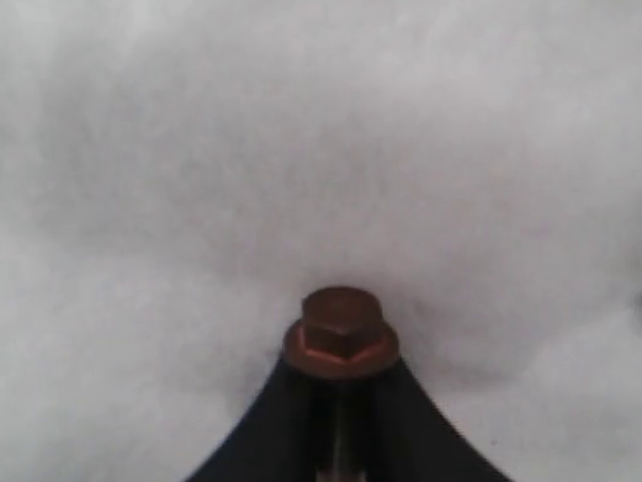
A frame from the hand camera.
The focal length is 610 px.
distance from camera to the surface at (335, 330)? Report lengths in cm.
10.0 cm

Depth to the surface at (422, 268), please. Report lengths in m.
0.117 m

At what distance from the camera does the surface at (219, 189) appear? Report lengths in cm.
10.6 cm

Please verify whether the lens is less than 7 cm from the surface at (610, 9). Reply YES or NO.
NO

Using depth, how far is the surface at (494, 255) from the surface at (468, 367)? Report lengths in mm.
25 mm

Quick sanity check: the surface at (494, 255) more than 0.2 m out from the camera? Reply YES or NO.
NO

